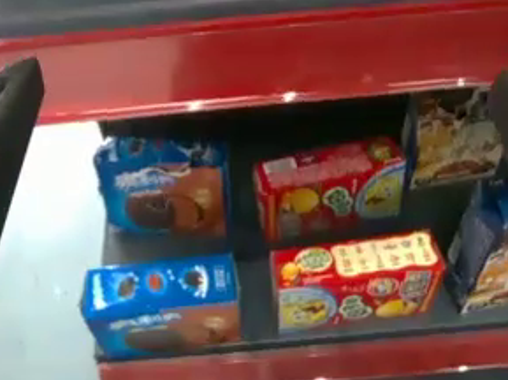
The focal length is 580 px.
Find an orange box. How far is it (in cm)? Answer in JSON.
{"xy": [362, 278], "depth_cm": 50.0}
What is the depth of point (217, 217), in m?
0.625
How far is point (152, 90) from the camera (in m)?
0.260
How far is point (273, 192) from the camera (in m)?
0.575
